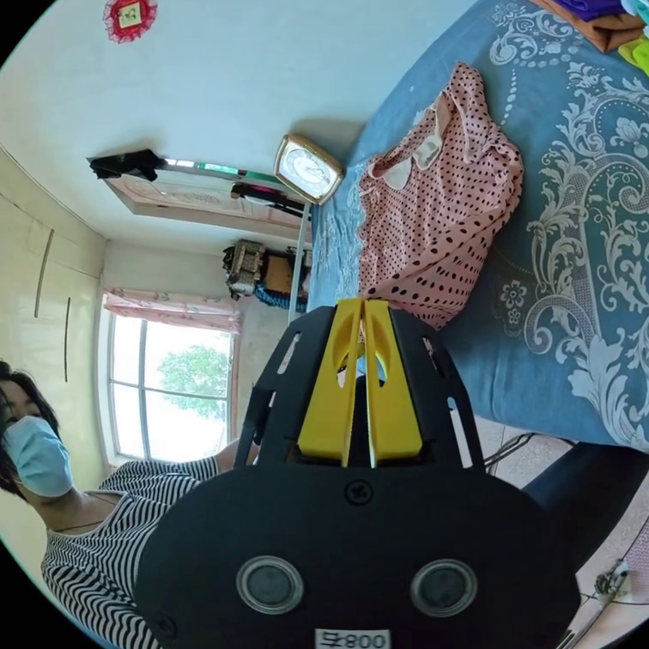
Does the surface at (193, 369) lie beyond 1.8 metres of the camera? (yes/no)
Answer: yes
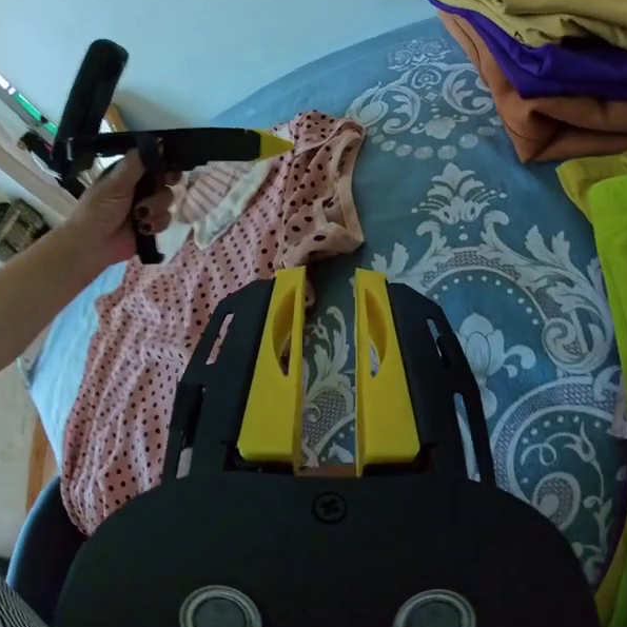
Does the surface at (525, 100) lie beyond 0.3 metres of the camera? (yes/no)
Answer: no
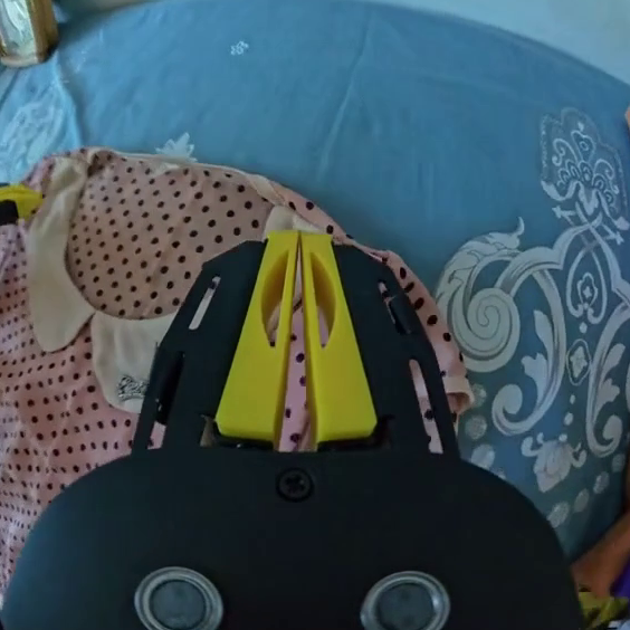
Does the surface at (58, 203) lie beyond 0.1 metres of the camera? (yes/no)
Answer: yes
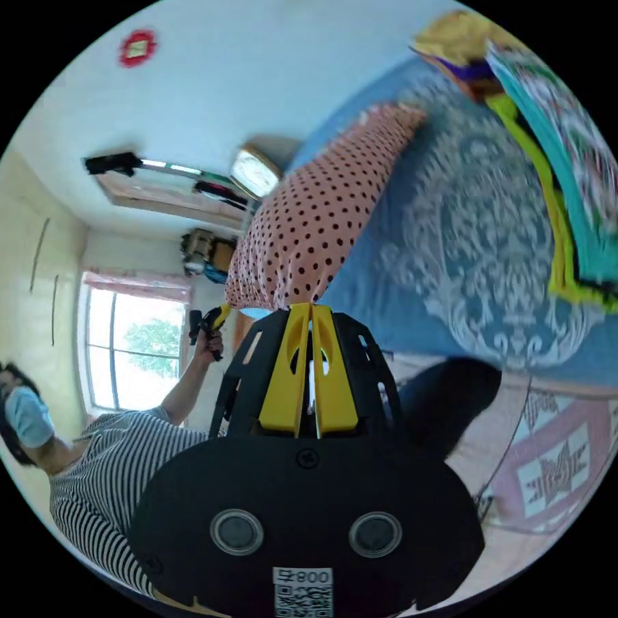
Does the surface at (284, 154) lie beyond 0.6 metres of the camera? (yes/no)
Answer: yes
